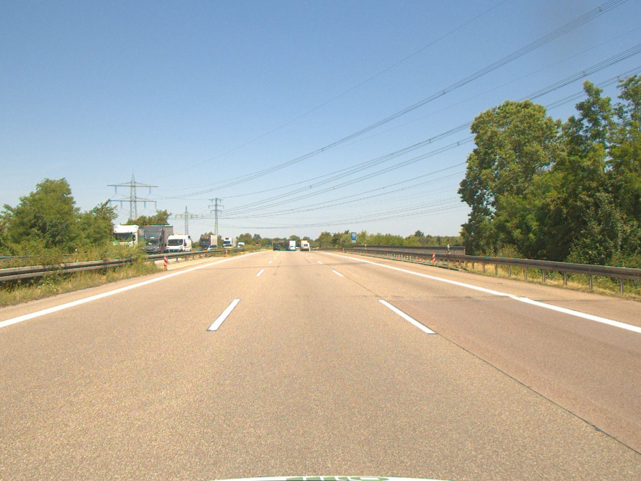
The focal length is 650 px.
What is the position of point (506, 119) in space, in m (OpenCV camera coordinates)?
(16.70, -10.39, 58.62)

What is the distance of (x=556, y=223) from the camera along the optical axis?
35.9 metres

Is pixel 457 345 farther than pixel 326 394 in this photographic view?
Yes

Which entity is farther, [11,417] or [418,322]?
[418,322]

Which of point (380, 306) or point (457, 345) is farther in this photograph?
point (380, 306)

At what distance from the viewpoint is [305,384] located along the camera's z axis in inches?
280

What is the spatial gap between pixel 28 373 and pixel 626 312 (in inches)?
484

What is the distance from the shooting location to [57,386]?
6799 millimetres

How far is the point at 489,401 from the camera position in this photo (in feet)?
21.0

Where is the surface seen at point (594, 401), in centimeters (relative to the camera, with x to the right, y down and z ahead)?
(266, 149, 637)

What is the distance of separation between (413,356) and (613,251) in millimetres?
23478

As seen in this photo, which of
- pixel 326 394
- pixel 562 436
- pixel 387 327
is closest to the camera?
pixel 562 436

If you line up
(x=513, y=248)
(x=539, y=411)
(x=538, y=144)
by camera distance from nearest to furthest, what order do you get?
(x=539, y=411) < (x=513, y=248) < (x=538, y=144)

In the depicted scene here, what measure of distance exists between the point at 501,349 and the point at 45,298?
12.8m

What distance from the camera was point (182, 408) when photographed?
5.92m

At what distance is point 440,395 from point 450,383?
0.53 meters

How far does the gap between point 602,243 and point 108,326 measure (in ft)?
80.2

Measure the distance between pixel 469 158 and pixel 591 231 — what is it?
2888 cm

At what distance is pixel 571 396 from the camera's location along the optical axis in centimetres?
660

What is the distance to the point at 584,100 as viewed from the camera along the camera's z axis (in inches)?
1289

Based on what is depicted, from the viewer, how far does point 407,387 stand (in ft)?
23.0

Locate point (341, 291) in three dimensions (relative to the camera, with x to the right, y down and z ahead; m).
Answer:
(0.64, 1.50, 19.96)

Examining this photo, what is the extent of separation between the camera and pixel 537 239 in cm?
3725
